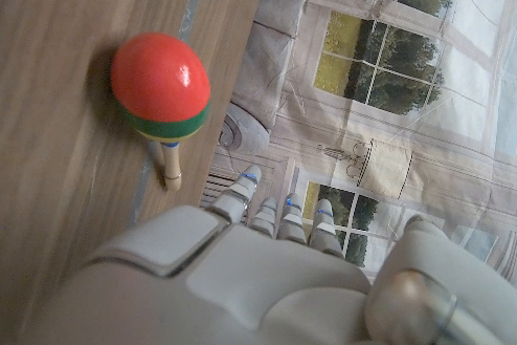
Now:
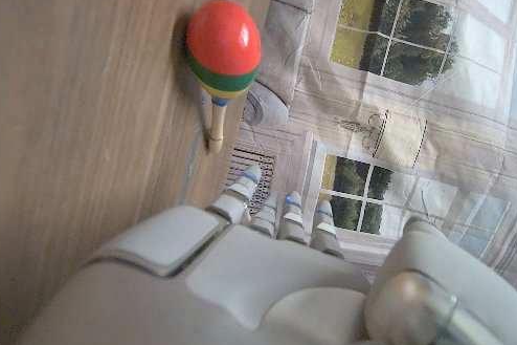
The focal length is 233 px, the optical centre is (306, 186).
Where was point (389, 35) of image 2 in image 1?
[375, 63]
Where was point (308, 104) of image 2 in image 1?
[290, 130]
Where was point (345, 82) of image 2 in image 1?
[329, 109]
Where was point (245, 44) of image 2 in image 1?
[186, 86]
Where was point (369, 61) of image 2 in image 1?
[354, 89]
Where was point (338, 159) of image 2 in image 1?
[321, 188]
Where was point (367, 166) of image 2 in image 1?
[352, 195]
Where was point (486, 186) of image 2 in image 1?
[473, 219]
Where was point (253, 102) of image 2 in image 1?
[232, 126]
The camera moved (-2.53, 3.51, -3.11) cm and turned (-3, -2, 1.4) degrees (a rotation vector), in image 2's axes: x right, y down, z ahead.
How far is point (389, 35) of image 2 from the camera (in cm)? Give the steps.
In image 1: (375, 63)
Lens distortion: small, but non-square pixels can throw off triangulation
Depth by eye ≈ 51.3 cm
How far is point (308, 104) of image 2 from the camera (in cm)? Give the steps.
In image 1: (290, 130)
Lens distortion: small, but non-square pixels can throw off triangulation
Depth by eye ≈ 54.8 cm
